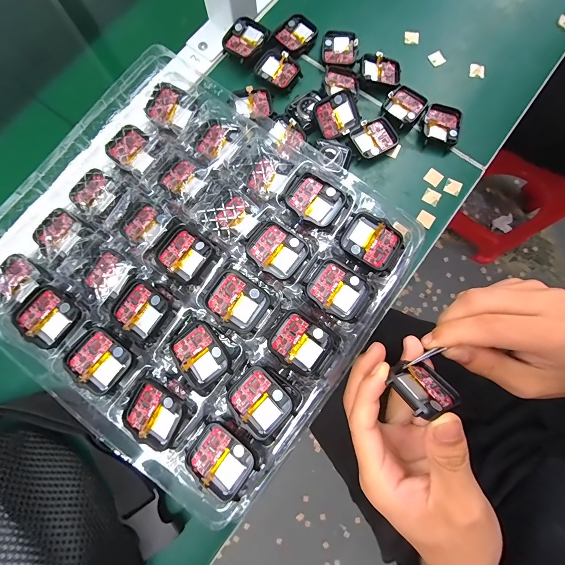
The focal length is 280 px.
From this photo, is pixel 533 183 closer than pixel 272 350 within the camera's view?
No

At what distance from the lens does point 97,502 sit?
0.228 metres

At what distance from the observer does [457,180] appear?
28.9 cm

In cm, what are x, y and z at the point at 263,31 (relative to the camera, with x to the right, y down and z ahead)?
(-2.0, -26.4, 30.0)

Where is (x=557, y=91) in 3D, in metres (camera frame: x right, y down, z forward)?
(0.454, -0.315, 0.470)

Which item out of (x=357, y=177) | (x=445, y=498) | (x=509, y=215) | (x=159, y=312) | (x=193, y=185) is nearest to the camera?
(x=445, y=498)

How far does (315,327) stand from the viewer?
21.4 cm

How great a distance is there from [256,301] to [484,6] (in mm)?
437

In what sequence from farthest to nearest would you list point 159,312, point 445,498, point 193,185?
1. point 193,185
2. point 159,312
3. point 445,498

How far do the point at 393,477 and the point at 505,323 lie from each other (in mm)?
120

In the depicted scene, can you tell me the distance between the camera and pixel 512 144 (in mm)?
604

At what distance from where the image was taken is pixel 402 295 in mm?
1010

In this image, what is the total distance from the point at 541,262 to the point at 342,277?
1258 mm

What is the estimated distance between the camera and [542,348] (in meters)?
0.174

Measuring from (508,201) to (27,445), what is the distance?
1461 millimetres

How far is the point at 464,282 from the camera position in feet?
3.379

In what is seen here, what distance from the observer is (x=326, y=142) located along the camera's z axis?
28.6cm

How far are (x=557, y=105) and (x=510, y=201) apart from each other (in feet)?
2.429

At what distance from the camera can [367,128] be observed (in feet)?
0.944

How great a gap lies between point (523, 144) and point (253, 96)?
0.614 metres

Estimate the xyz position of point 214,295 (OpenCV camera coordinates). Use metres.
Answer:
(-0.050, 0.010, 0.212)

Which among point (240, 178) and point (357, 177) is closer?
point (240, 178)
